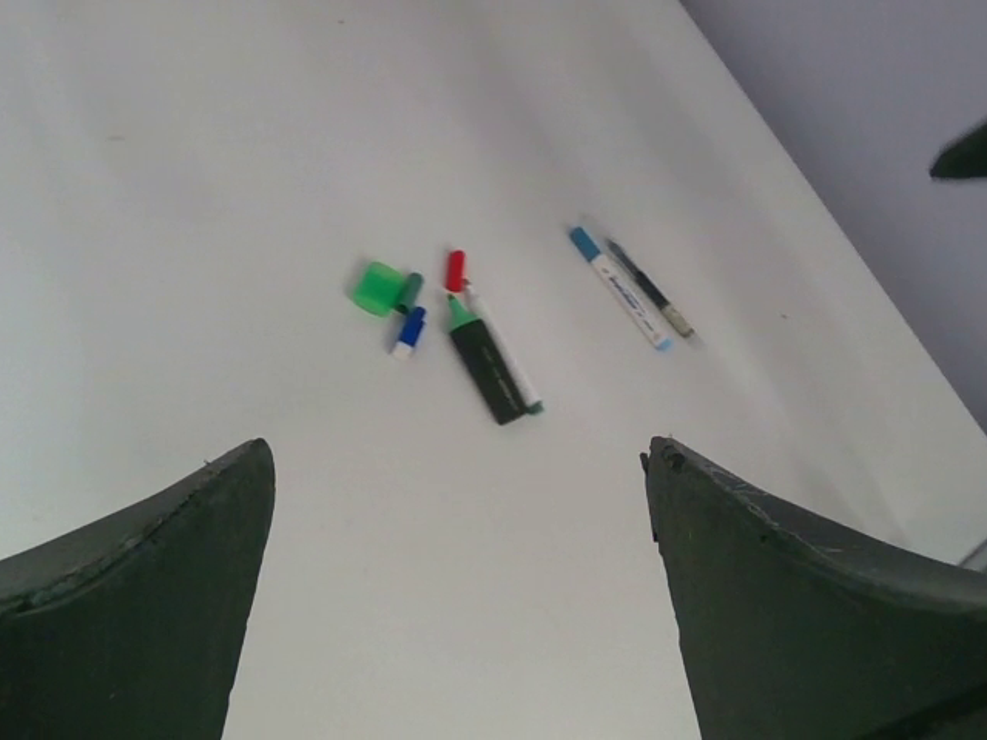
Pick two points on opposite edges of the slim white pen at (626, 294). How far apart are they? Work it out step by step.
Physical size ≈ 12.2 cm
Endpoints: (575, 228), (668, 348)
Apparent size = sqrt((668 - 575)^2 + (348 - 228)^2) = 152 px
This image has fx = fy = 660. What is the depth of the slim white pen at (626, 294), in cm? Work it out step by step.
Distance from the camera = focal length * physical size / apparent size = 660 * 12.2 / 152 = 53.0 cm
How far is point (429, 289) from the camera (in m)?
0.472
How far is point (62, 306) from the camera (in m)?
0.376
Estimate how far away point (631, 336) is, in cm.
52.3
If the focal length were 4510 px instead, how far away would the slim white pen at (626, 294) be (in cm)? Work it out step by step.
Distance from the camera = focal length * physical size / apparent size = 4510 * 12.2 / 152 = 362.0 cm
